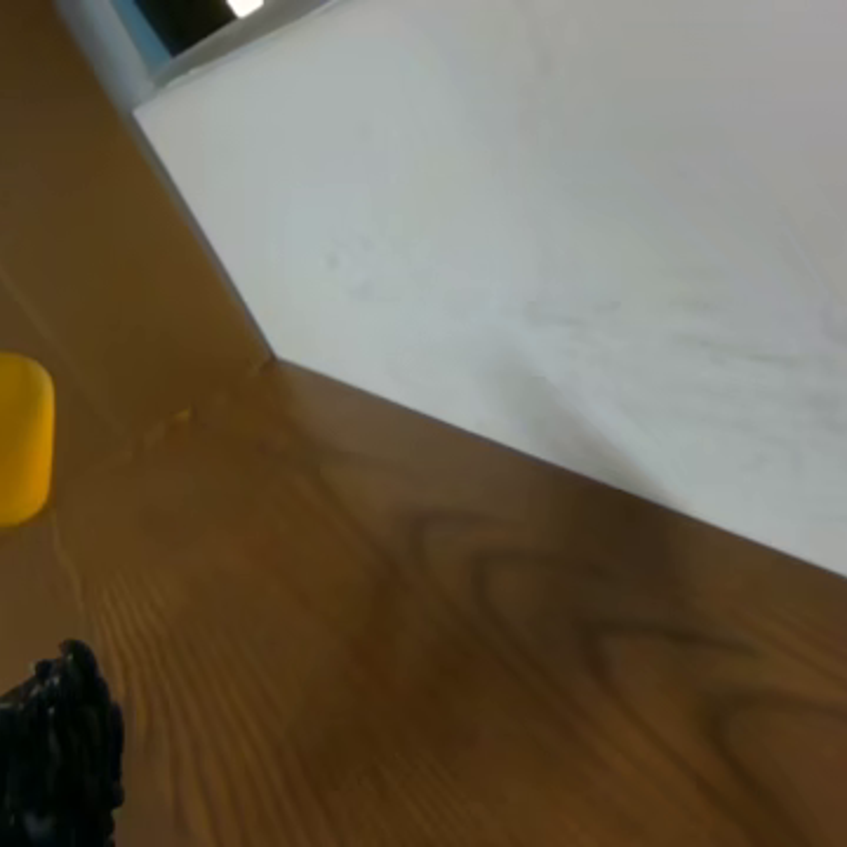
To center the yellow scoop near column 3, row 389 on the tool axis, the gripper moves 16 cm left and 3 cm down.
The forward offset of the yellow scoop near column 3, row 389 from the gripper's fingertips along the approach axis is 17 cm.
